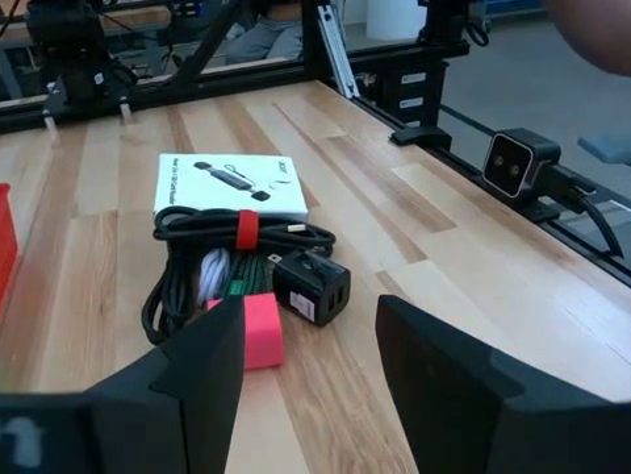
### Cutting away the image from the top down, is the white printed packet seen at <230, 187> gone before the black plug block seen at <310, 286>?
A: yes B: no
A

### If you cropped rows off the bottom of the photo one at a time, which of the white printed packet seen at <230, 187> or the black plug block seen at <310, 286> would disappear first?
A: the black plug block B: the white printed packet
A

